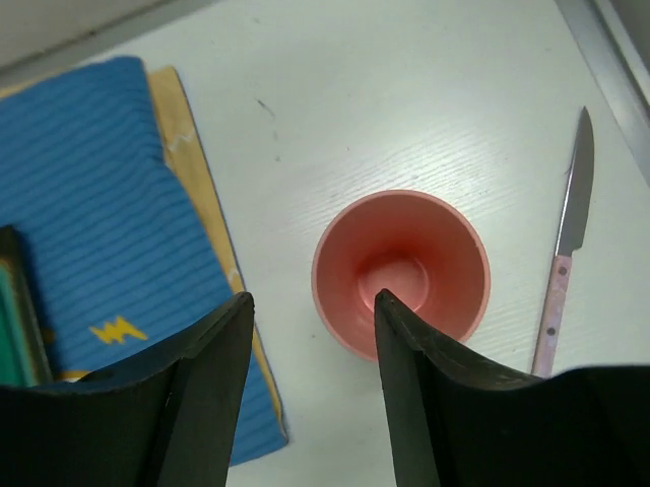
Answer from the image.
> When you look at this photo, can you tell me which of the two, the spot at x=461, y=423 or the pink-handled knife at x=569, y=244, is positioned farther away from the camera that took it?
the pink-handled knife at x=569, y=244
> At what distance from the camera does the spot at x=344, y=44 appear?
approximately 0.353 m
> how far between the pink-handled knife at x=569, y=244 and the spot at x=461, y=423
approximately 0.308 m
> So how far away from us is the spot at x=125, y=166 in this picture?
approximately 0.350 m
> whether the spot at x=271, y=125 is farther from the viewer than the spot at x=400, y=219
yes
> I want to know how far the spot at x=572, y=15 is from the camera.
approximately 0.330 m
